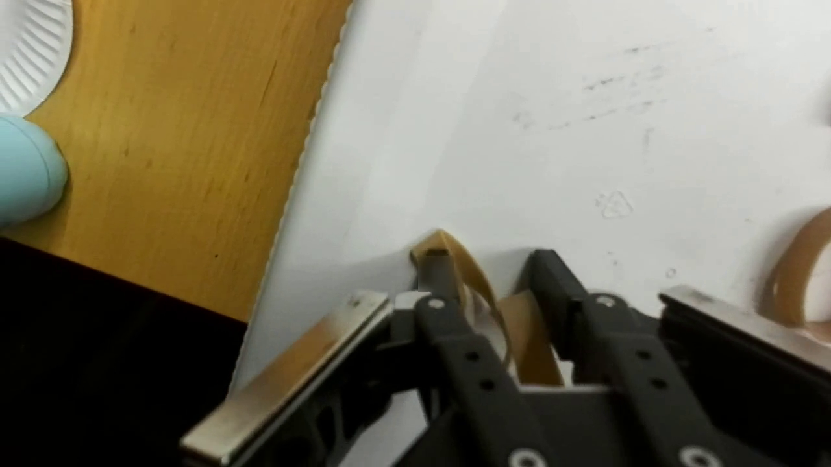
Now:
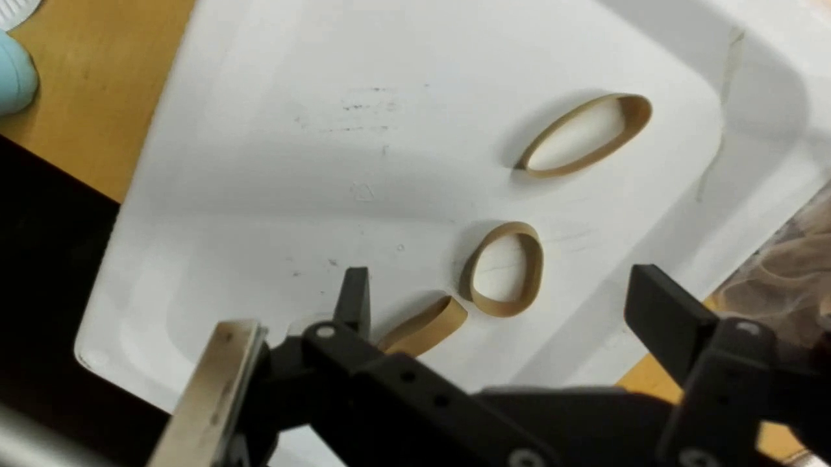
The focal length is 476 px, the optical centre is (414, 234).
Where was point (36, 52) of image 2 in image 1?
[61, 135]
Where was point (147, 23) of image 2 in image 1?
[196, 75]
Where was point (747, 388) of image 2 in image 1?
on the gripper
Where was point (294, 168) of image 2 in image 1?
[514, 190]
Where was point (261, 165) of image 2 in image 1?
[466, 194]
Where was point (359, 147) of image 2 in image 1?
[611, 140]
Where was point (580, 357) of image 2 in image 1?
out of view
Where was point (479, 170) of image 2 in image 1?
[789, 138]
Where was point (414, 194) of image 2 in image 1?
[692, 193]
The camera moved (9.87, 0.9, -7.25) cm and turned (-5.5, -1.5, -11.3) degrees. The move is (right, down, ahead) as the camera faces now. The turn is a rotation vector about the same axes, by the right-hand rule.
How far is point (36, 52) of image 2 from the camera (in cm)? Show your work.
In image 1: (61, 135)
Lens distortion: small
Corrected for the turn = (61, 135) rotated by (5.5, 1.5, 11.3) degrees = (100, 21)
Parallax in x = 100 - 36 = 64 px
Pixels from centre = 100 - 414 = -314 px
Depth = (focal length * move right - pixels from centre * move ahead) / parallax = (476 * 9.87 - (-314) * (-7.25)) / 64 = (4698.12 - 2276.5) / 64 = 2421.62 / 64 = 37.8 cm
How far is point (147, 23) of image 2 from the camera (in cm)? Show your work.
In image 1: (196, 75)
Lens distortion: small
Corrected for the turn = (196, 75) rotated by (5.5, 1.5, 11.3) degrees = (243, -16)
Parallax in x = 243 - 147 = 96 px
Pixels from centre = 243 - 414 = -171 px
Depth = (focal length * move right - pixels from centre * move ahead) / parallax = (476 * 9.87 - (-171) * (-7.25)) / 96 = (4698.12 - 1239.75) / 96 = 3458.37 / 96 = 36.0 cm
